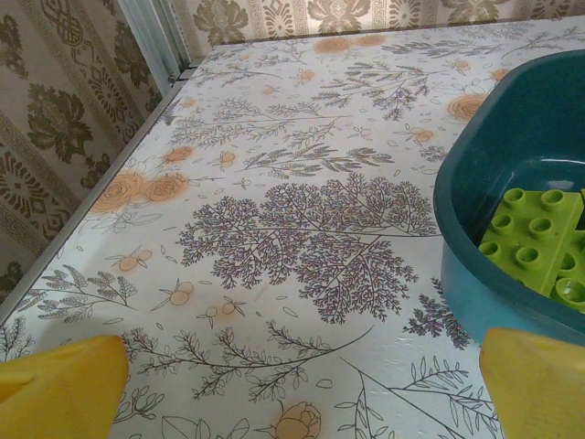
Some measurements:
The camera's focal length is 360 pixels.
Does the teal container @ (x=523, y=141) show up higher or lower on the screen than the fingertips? Higher
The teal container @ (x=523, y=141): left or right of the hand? Right
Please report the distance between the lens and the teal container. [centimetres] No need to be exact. About 20 centimetres
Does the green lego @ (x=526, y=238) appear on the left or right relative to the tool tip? Right
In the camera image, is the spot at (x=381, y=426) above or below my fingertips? Below
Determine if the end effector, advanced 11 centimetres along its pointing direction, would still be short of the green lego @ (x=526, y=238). Nope
